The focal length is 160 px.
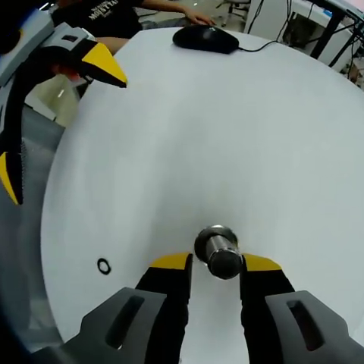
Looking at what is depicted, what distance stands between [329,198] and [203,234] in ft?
0.495

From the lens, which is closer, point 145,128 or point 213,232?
point 213,232

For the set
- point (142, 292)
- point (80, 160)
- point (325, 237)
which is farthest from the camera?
point (80, 160)

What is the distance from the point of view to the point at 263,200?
0.137 metres

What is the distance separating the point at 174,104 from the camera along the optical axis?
17.2 centimetres

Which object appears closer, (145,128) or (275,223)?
(275,223)

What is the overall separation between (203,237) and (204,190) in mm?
43

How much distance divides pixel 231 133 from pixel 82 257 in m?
0.221

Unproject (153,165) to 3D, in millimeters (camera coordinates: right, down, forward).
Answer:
(-29, -16, 158)

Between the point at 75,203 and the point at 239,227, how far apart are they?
18.6 cm

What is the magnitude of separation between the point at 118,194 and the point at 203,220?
0.089m

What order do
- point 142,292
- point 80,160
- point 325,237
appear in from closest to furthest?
1. point 142,292
2. point 325,237
3. point 80,160

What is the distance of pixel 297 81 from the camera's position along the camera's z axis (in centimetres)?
16.2

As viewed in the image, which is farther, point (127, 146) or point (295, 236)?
point (127, 146)

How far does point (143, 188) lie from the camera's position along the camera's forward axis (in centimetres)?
15.5

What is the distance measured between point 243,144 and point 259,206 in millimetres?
64

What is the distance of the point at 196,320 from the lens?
0.120 m

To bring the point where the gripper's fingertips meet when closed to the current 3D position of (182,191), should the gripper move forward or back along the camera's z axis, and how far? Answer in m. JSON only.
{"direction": "forward", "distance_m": 0.027}

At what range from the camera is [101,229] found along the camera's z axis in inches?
5.99

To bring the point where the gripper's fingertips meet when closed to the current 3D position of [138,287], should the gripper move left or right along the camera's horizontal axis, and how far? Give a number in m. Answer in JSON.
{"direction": "left", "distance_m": 0.049}

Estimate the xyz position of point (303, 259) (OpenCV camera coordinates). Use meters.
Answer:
(0.123, 0.083, 0.117)

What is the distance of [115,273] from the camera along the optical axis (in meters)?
0.141

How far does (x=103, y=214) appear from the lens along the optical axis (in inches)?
6.11

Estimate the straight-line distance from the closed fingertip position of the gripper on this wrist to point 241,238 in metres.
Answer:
0.032

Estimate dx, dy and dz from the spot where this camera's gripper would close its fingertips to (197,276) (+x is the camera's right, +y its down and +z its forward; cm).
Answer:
(-1.4, 2.4, 0.9)

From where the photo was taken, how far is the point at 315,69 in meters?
0.166

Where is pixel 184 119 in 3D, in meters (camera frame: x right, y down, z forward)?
(0.001, -0.068, 0.165)
